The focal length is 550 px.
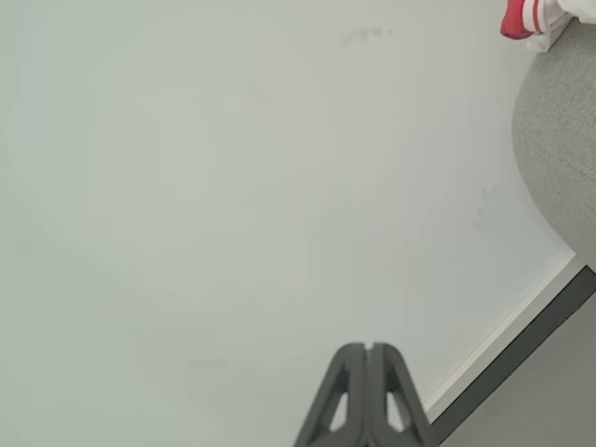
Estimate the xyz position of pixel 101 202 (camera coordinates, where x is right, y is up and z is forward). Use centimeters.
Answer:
(-21.1, 1.9, 62.1)

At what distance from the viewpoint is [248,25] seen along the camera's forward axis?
1.835 ft

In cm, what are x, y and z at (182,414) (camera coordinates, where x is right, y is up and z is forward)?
(-16.3, -26.0, 73.1)

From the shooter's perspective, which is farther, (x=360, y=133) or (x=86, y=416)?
(x=86, y=416)

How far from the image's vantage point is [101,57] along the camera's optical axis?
569 millimetres

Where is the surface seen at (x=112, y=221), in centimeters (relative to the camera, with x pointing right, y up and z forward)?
(-20.3, -0.1, 62.9)

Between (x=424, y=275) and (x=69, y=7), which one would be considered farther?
(x=424, y=275)

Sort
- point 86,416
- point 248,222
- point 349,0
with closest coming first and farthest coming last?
point 349,0, point 248,222, point 86,416

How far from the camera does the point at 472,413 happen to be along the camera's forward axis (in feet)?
2.450

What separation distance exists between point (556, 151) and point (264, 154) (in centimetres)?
32.5

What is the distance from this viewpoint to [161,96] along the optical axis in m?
0.582

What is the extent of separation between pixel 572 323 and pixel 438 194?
0.269 meters

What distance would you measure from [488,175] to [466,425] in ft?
1.242

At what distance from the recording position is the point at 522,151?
1.391 ft

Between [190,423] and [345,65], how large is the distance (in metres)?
0.503

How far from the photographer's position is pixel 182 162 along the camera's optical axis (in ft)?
1.991

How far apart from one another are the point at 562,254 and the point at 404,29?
1.086 ft

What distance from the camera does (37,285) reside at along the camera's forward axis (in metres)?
0.656

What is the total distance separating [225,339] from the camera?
69.0 centimetres

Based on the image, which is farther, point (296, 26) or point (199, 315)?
point (199, 315)

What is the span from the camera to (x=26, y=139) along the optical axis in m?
0.597

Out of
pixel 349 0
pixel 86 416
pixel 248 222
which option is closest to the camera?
pixel 349 0

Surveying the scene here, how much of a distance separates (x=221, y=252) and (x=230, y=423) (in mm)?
261
